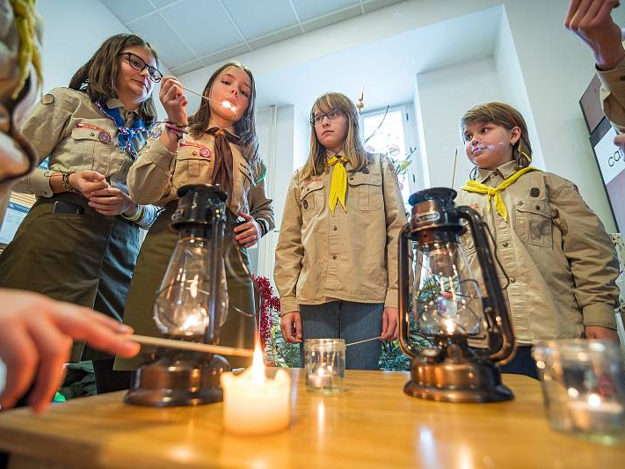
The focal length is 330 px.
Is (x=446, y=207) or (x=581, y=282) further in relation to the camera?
(x=581, y=282)

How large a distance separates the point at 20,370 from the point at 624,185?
229cm

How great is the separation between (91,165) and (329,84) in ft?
9.01

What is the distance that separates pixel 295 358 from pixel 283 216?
130 cm

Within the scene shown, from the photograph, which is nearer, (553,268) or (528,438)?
(528,438)

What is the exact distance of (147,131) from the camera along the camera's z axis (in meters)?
1.27

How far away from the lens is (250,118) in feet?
3.82

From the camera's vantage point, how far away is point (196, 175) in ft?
3.17

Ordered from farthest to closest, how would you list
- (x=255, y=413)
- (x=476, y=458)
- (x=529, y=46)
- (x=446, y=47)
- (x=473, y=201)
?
(x=446, y=47) → (x=529, y=46) → (x=473, y=201) → (x=255, y=413) → (x=476, y=458)

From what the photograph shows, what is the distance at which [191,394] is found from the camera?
439mm

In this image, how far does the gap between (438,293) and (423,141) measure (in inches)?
99.7

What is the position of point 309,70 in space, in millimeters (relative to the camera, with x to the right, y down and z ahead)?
(-27, -1542, 3101)

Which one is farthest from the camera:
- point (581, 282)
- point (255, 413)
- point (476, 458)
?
point (581, 282)

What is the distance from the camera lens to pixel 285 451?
27 centimetres

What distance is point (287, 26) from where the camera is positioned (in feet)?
9.89

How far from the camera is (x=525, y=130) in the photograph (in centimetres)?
135

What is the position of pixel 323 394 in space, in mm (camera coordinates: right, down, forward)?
(17, 249, 513)

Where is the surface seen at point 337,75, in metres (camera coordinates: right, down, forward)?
(0.23, -1.52, 3.14)

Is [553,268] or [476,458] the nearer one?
[476,458]

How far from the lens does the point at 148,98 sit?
1265 millimetres

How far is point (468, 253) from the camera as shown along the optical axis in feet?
3.89

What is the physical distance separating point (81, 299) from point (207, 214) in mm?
675

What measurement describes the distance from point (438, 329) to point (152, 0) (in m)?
3.40
